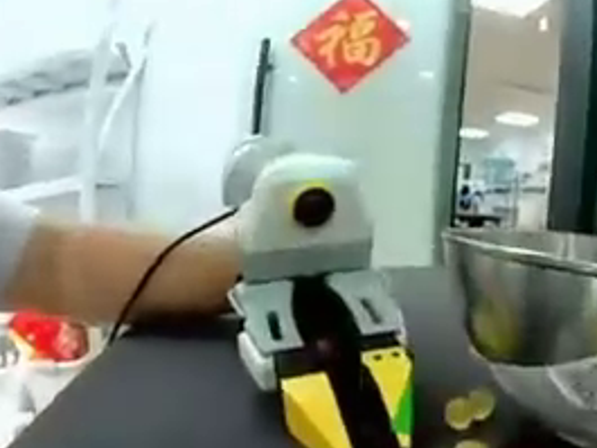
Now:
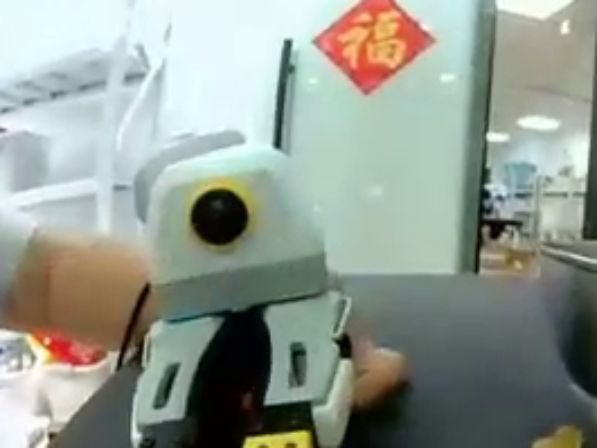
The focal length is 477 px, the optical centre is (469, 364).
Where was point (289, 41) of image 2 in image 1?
[267, 40]
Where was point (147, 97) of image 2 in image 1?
[128, 97]
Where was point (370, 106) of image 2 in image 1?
[346, 104]
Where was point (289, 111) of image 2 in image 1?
[267, 109]
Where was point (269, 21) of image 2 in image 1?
[248, 20]
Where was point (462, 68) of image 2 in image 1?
[437, 66]
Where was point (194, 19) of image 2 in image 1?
[176, 18]
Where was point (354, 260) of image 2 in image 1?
hidden
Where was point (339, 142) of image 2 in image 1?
[316, 140]
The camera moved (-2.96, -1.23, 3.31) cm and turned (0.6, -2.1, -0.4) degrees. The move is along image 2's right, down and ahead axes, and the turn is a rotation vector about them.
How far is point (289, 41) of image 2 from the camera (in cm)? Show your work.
Same point in image 1: (267, 40)
Lens distortion: too large to triangulate
Depth: about 140.3 cm
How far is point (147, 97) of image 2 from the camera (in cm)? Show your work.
Same point in image 1: (128, 97)
Lens distortion: too large to triangulate
Depth: about 137.1 cm
